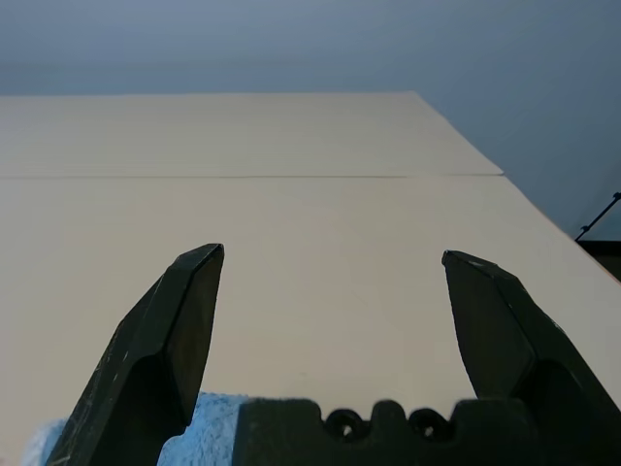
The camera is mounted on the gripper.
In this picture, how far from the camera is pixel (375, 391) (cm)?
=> Estimated at 21.2 cm.
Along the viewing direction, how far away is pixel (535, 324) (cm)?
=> About 8.2 cm from the camera.
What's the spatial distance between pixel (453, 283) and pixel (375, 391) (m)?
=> Estimated: 0.122 m.
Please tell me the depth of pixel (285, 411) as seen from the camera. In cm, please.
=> That's 6.0 cm.
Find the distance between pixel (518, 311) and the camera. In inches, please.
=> Around 3.4 in.
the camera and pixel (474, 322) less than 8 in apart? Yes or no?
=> Yes
